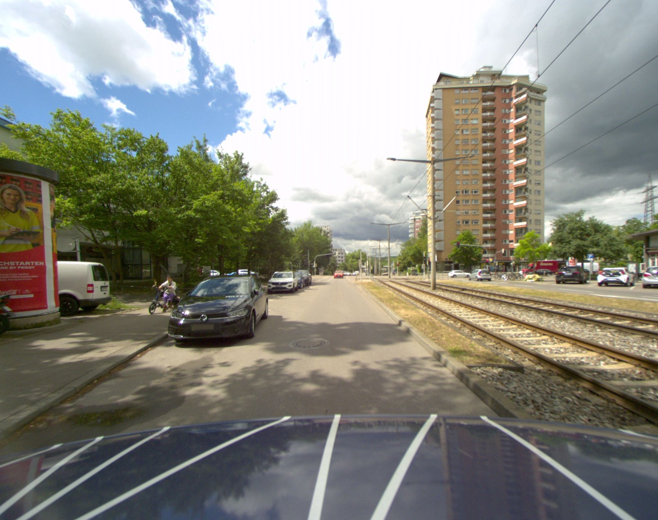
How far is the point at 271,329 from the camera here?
26.5 feet

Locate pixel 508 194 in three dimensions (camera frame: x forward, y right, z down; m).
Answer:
(77.52, 49.69, -17.81)

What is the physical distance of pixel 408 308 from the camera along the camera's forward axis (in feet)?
33.7

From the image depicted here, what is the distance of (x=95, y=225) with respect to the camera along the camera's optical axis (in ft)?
53.0

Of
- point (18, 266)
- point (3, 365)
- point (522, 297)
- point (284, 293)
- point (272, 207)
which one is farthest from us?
point (272, 207)

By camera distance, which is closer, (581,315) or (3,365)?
(3,365)

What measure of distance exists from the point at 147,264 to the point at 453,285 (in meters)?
28.7

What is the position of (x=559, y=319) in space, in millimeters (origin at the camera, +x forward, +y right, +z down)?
(8657, 7318, 1880)

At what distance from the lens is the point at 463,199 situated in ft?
255

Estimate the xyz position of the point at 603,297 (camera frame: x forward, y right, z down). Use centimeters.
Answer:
(1253, 1261, 175)

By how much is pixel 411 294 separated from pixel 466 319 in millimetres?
8642

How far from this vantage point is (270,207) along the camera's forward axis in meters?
34.5

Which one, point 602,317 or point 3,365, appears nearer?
point 3,365

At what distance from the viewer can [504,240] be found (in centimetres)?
7727

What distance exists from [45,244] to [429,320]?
1055 centimetres

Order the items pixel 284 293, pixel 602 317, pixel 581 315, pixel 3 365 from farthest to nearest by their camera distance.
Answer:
pixel 284 293
pixel 581 315
pixel 602 317
pixel 3 365

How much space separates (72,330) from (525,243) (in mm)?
38603

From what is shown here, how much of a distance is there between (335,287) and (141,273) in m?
20.6

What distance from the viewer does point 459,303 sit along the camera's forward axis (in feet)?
40.4

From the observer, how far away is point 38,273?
24.9ft

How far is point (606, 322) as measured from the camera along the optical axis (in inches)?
330

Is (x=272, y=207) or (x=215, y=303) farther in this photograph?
(x=272, y=207)

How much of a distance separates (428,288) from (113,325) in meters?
19.4
